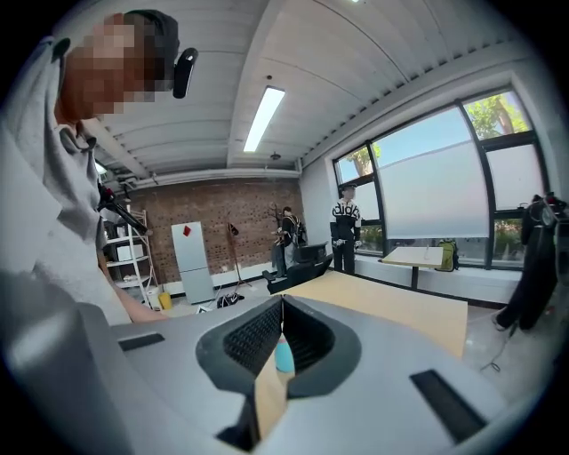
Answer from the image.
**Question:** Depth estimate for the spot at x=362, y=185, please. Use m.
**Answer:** About 2.42 m from the camera.

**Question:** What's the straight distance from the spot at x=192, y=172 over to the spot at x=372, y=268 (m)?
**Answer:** Roughly 3.96 m.

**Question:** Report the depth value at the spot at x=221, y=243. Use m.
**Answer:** The camera is 2.94 m from the spot at x=221, y=243.

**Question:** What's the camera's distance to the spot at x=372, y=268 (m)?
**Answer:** 2.15 m.

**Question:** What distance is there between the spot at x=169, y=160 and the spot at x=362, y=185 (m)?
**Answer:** Looks like 3.99 m.

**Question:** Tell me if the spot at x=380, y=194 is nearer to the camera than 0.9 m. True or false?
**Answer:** False.

